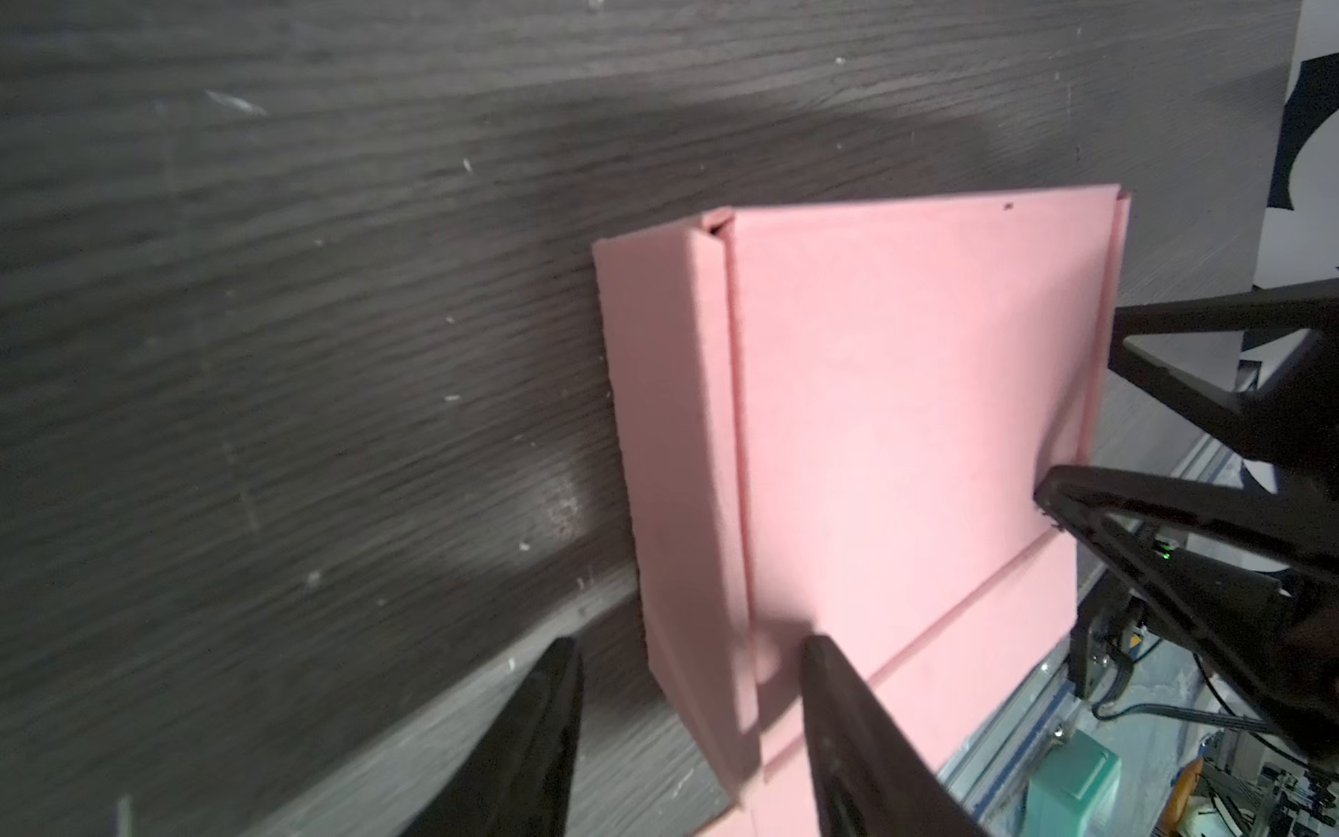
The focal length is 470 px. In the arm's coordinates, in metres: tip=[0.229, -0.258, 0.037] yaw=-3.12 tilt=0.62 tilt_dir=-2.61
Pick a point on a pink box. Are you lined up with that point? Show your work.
Pink box: at (858, 358)
Going straight down, the gripper lands at: (682, 670)
Gap right in the image ≈ 0.026 m
Gap up in the image ≈ 0.058 m
Image right, in the arm's axes = (cos(yaw), sin(yaw)) = (cos(-3.12), sin(-3.12)) = (-1.000, -0.022)
Image up, in the arm's axes = (-sin(yaw), cos(yaw)) = (0.022, -1.000)
Move = gap right · image right + gap up · image up = 0.026 · (-1.000, -0.022) + 0.058 · (0.022, -1.000) = (-0.025, -0.059) m
Target = tip + move = (0.229, -0.258) + (-0.025, -0.059) = (0.204, -0.317) m
Length of the move = √((-0.025)² + (-0.059)²) = 0.064 m
Lined up (within 0.02 m)? 0.064 ≥ 0.02, so no
